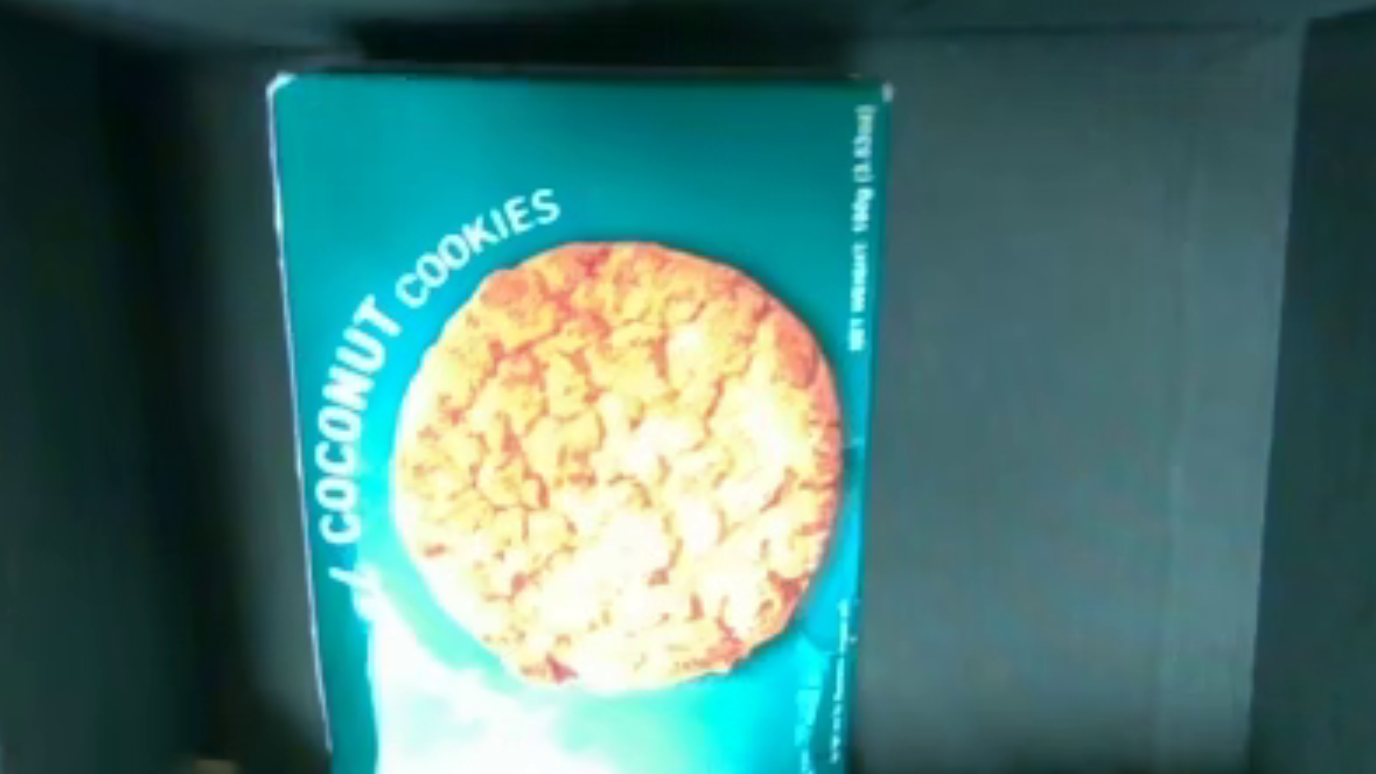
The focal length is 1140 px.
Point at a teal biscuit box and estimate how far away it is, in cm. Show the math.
Position in the image: (582, 246)
Edge pixels: (311, 559), (860, 570)
Size in the image = sqrt((860 - 311)^2 + (570 - 559)^2) = 549 px
Physical size ≈ 7.4 cm
Depth = focal length * physical size / size in the image = 1140 * 7.4 / 549 = 15.4 cm
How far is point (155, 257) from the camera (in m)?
0.182
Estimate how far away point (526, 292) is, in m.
0.145
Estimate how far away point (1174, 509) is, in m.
0.209
